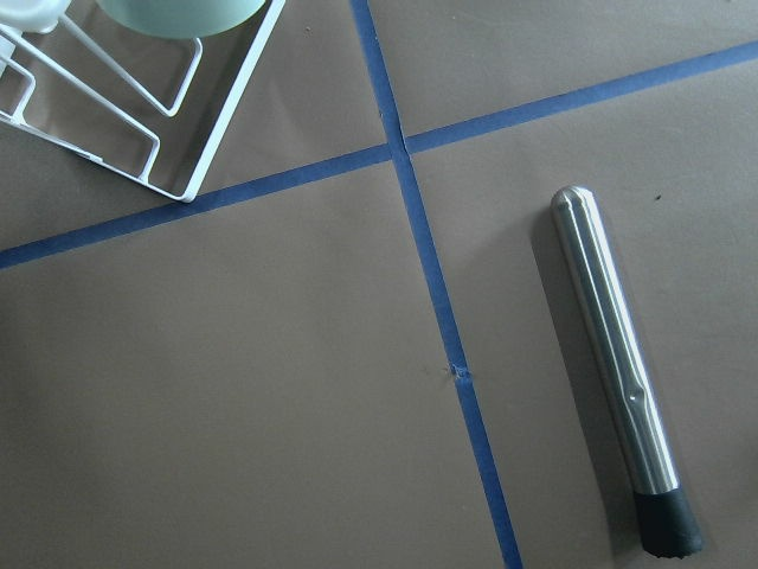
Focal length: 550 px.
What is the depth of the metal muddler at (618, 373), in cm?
28.7
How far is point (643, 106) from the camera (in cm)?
31.5
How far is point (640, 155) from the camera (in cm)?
31.5
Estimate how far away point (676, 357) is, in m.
0.317
